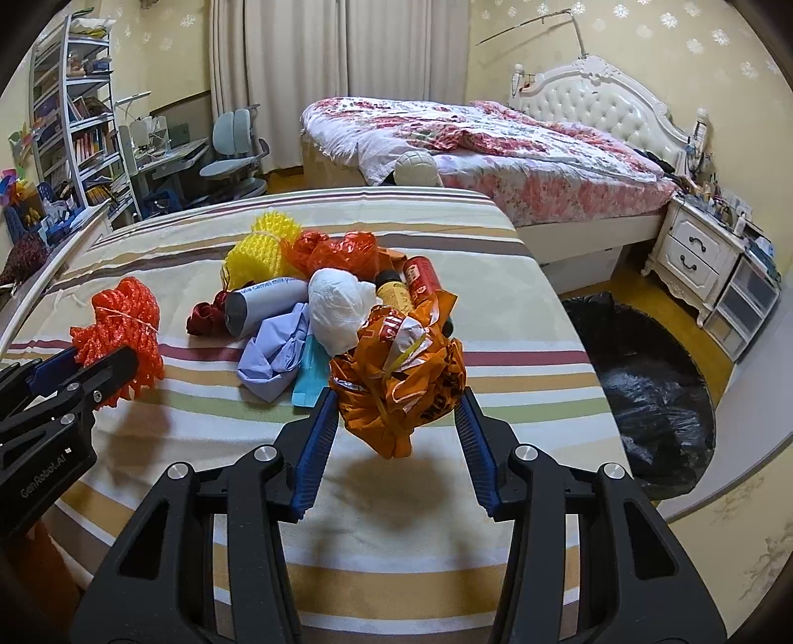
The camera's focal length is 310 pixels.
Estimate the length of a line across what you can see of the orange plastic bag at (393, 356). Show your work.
Actual size ≈ 4.4 cm
Opposite edges: (359, 329), (455, 405)
Size in pixels = √((455 - 359)² + (405 - 329)²) = 122 px
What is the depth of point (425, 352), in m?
0.102
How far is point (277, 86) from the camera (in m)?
1.943
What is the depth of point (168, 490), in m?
0.050
